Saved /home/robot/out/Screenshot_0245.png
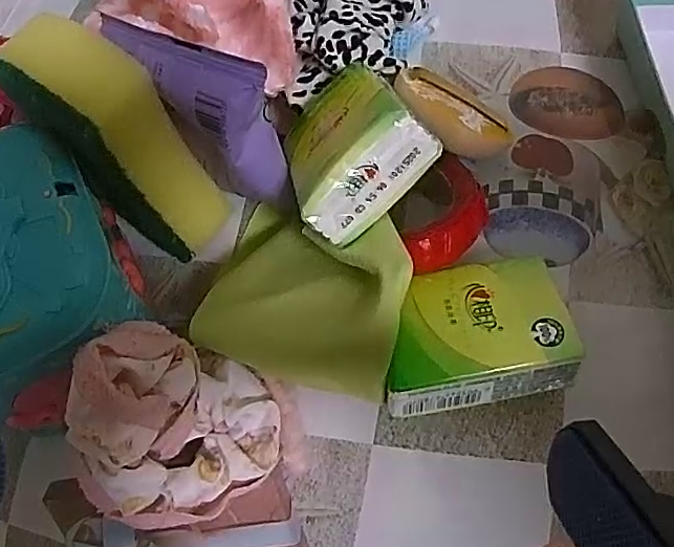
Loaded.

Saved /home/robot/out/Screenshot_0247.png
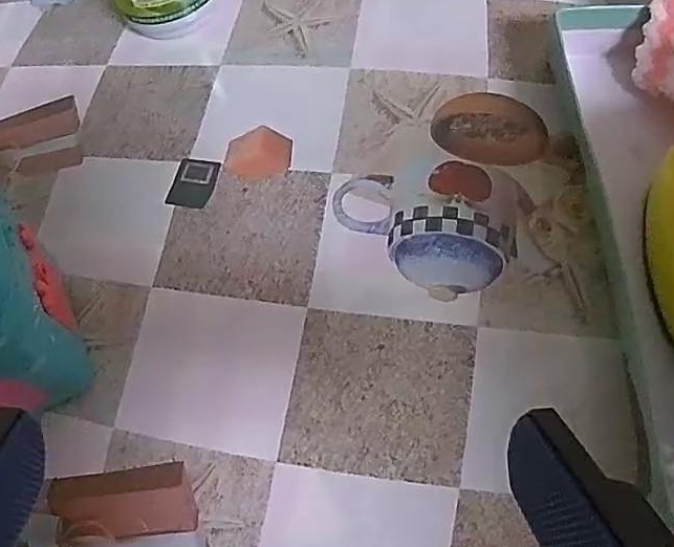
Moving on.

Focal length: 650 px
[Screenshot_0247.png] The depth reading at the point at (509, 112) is 28.3 cm.
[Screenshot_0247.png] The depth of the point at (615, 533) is 7.8 cm.
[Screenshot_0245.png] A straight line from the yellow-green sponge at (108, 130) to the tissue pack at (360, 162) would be 7.7 cm long.
